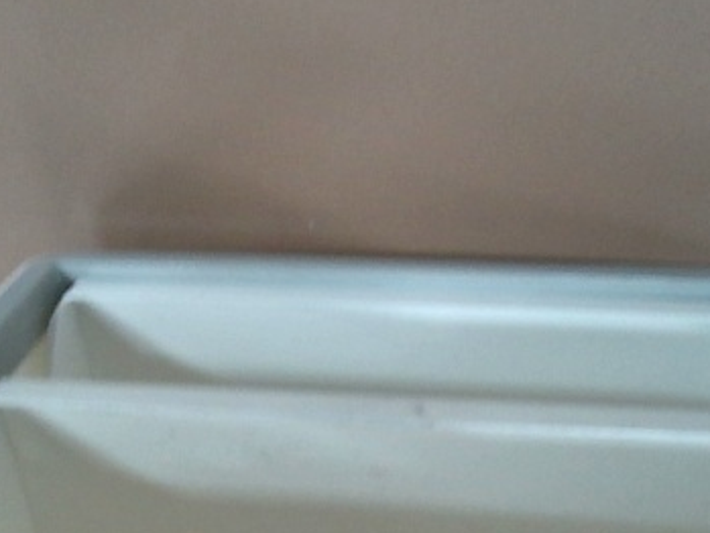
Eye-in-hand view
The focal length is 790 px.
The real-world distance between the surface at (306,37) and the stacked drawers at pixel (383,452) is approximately 14 centimeters.
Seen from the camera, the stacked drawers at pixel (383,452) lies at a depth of 22 centimeters.
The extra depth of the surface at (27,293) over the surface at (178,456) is 5 centimeters.
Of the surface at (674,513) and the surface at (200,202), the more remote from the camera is the surface at (200,202).
